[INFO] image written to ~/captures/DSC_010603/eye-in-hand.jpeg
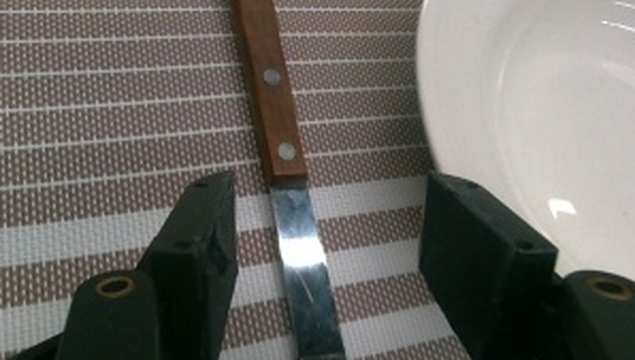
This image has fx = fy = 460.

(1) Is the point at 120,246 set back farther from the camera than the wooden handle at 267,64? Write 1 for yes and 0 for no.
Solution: 0
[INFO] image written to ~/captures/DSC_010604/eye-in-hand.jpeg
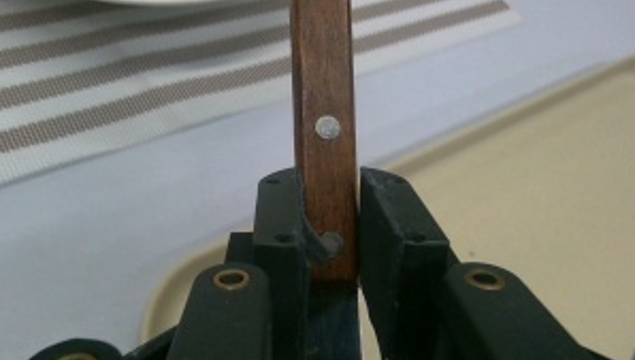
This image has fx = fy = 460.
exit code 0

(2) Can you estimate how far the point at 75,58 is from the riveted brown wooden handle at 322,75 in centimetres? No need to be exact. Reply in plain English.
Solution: Looks like 16 cm.
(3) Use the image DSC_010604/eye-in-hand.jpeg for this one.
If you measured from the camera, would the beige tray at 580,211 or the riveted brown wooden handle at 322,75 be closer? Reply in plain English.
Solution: The riveted brown wooden handle is nearer.
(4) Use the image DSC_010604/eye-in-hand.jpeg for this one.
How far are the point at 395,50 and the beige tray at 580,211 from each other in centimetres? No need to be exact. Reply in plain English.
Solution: About 14 cm.
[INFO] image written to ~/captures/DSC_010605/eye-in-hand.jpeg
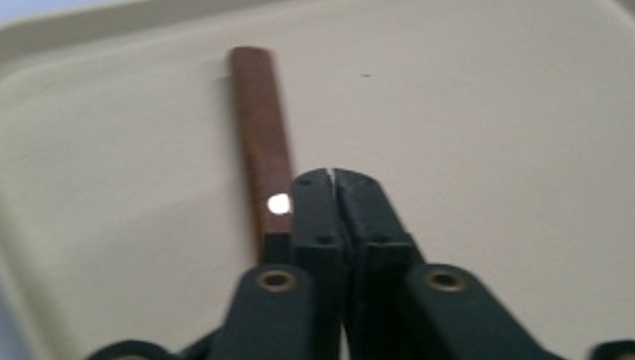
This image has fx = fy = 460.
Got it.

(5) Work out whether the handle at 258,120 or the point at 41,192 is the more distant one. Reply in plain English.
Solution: I'd go with the handle at 258,120.
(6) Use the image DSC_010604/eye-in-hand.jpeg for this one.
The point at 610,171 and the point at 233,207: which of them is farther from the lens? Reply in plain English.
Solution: That's the point at 610,171.
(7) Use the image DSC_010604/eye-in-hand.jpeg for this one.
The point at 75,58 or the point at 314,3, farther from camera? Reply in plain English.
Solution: The farther one is the point at 75,58.
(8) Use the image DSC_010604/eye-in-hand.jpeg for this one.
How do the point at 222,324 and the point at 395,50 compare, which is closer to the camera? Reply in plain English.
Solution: The point at 222,324 is closest.
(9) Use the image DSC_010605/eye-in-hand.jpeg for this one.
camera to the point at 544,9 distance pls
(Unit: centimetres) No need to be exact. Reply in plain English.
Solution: 28 cm, roughly.
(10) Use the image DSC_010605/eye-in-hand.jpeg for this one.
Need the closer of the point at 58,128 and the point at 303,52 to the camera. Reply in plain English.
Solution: The closer one is the point at 58,128.
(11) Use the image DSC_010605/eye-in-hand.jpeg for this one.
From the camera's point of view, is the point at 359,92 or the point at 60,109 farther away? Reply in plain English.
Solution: The point at 359,92 is deeper.
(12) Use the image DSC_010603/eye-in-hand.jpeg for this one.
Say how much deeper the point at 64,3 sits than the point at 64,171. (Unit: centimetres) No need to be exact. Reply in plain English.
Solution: Around 2 cm deeper.
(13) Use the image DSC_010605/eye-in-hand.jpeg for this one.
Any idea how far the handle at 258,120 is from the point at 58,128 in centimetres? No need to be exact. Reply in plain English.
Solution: Around 6 cm, point to point.
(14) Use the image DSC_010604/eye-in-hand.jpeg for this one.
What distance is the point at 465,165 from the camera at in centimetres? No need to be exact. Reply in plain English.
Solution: 24 cm.
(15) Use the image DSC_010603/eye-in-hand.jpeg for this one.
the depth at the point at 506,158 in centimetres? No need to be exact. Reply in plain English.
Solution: Somewhere near 17 cm.
